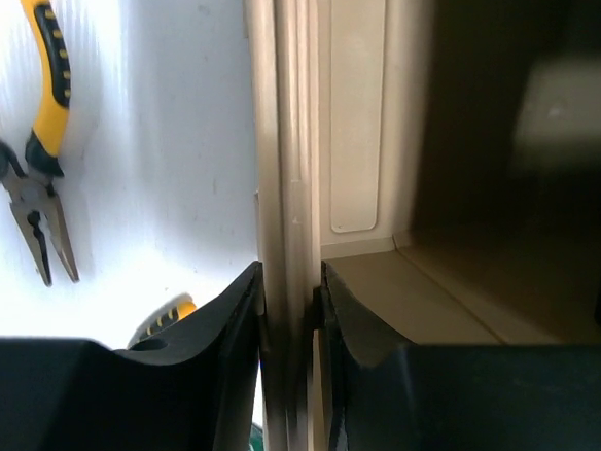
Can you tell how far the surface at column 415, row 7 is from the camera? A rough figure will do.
25cm
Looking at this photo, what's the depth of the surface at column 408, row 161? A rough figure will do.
28cm
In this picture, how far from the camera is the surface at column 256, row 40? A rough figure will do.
9cm
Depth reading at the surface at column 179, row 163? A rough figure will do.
25cm
